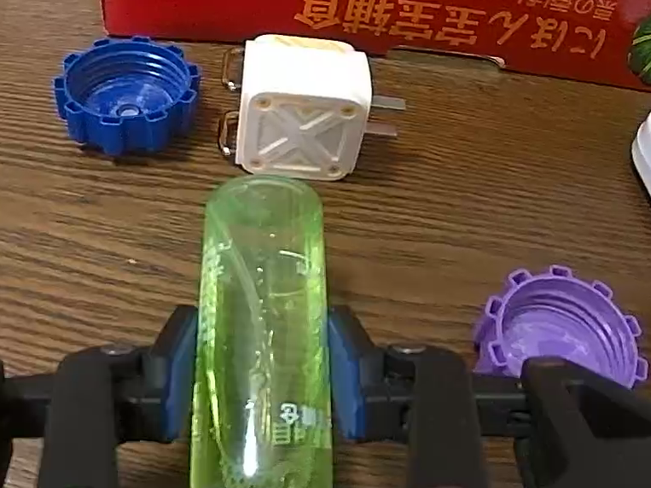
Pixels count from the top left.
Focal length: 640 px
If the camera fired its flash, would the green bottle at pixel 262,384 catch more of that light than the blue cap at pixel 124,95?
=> Yes
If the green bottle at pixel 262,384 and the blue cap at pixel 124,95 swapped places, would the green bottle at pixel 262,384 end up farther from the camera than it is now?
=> Yes
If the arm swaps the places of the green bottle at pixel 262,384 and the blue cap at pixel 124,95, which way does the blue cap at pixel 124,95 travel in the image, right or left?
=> Right
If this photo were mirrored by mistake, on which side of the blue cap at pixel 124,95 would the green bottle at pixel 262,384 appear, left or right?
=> Left
